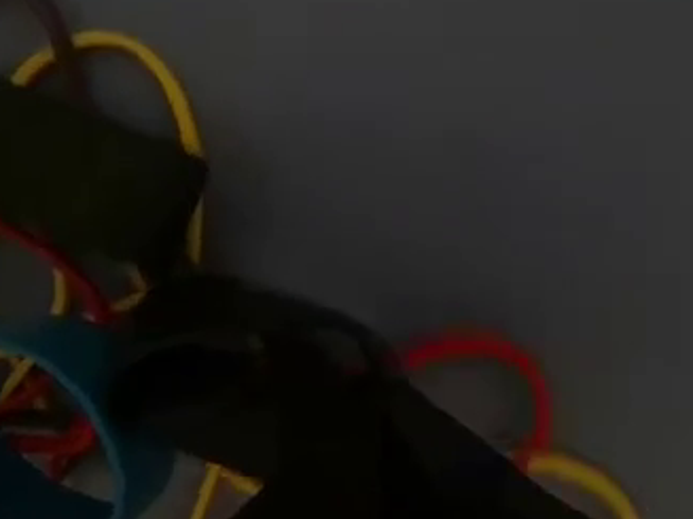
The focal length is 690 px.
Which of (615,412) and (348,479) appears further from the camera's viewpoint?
(615,412)

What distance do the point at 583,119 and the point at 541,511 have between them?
0.216 ft

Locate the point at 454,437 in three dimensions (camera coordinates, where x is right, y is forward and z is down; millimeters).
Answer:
(13, 82, 21)

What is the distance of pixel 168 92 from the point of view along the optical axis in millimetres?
116

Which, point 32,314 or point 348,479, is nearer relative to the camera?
point 348,479

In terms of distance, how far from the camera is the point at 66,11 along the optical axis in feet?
0.390

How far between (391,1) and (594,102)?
35 mm

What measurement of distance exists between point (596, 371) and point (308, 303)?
0.049 meters

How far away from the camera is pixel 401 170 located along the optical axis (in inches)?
4.52

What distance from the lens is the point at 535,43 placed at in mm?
108

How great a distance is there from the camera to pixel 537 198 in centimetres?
11.2

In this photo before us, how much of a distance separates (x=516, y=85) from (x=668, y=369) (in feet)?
0.171

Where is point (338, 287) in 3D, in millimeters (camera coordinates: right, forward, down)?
(-2, 120, 5)

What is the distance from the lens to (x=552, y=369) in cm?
11.7

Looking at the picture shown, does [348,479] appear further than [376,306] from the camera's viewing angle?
No

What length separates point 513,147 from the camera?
0.364 ft

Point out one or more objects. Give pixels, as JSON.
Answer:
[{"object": "thin black band", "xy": [304, 316]}]

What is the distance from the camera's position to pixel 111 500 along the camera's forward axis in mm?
132
